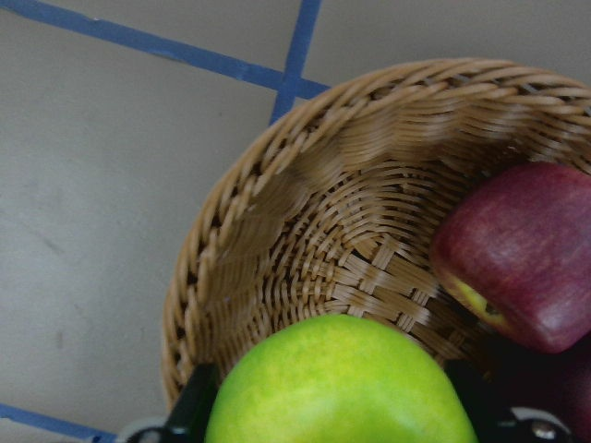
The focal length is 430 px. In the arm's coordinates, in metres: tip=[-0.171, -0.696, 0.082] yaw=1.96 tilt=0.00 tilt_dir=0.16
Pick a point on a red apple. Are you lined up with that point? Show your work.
Red apple: pixel (512, 249)
Where the gripper would land: (319, 309)
Gap right in the image: about 0.074 m
Gap up in the image: about 0.043 m
Image right, in the arm's axes = (cos(yaw), sin(yaw)) = (cos(1.96), sin(1.96)) = (-0.379, 0.925)
Image up, in the arm's axes = (-sin(yaw), cos(yaw)) = (-0.925, -0.379)
Move = gap right * image right + gap up * image up = 0.074 * (-0.379, 0.925) + 0.043 * (-0.925, -0.379) = (-0.068, 0.052) m
Goal = tip + move = (-0.171, -0.696) + (-0.068, 0.052) = (-0.239, -0.644) m
Distance to move = sqrt((-0.068)^2 + 0.052^2) = 0.086 m
Lined up (within 0.02 m)? 0.086 >= 0.02, so no
